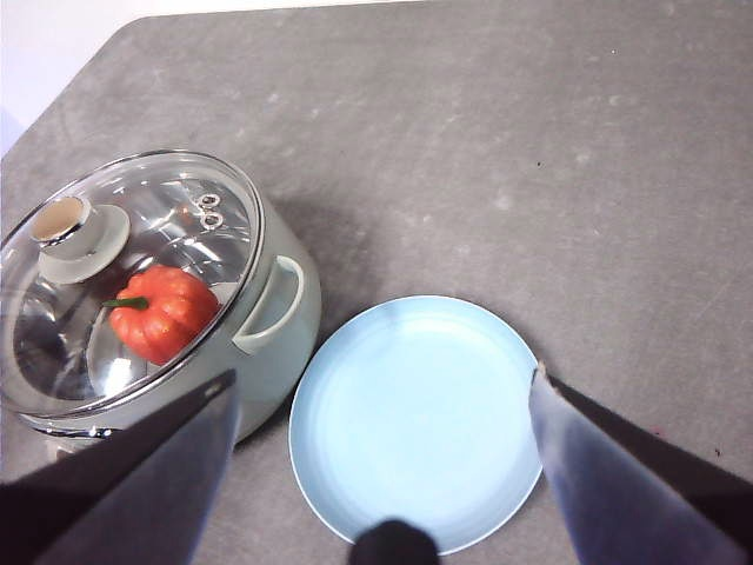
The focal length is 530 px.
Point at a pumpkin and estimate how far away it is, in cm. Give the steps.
Location: (166, 312)
Opposite edges: (126, 344), (194, 276)
Apparent size = √((194 − 126)² + (344 − 276)²) = 96 px
Real size ≈ 7.3 cm
Depth = focal length × real size ÷ apparent size = 530 × 7.3 ÷ 96 = 40.3 cm
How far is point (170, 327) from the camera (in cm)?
40.7
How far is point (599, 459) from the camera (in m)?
0.097
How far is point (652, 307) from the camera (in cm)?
41.6
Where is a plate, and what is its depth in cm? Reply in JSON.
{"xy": [419, 417], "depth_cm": 41.7}
